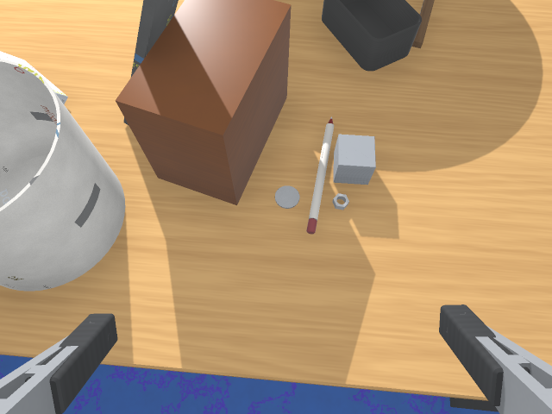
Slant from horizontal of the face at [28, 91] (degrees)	90
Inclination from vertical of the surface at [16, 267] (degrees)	0
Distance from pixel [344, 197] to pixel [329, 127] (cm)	7.8
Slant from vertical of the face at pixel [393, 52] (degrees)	0
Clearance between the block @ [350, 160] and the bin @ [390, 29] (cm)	11.0
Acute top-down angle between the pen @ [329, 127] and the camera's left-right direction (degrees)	78
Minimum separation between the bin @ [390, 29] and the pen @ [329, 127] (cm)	7.9
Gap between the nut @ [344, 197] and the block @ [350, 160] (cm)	1.5
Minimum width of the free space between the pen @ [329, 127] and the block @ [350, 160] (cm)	0.4
